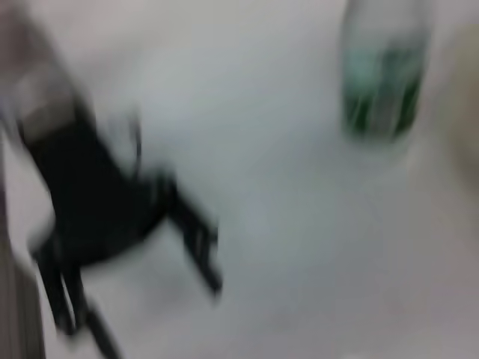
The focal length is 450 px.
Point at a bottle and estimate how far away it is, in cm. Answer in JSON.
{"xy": [385, 39], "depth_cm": 29.2}
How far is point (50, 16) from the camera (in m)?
0.64
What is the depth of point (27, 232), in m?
0.44
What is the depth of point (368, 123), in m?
0.34
